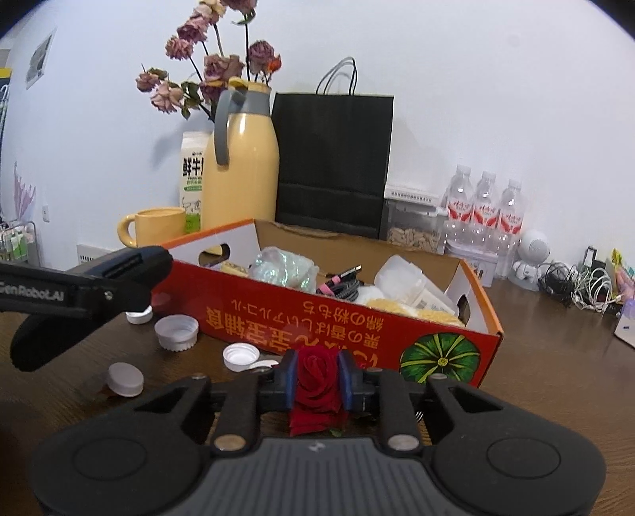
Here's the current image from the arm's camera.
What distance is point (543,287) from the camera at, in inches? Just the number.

21.3

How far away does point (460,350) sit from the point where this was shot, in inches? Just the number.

7.3

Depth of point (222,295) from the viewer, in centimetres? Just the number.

24.0

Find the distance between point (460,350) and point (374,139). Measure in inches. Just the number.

17.4

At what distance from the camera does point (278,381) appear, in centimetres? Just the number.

9.7

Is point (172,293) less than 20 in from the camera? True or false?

true

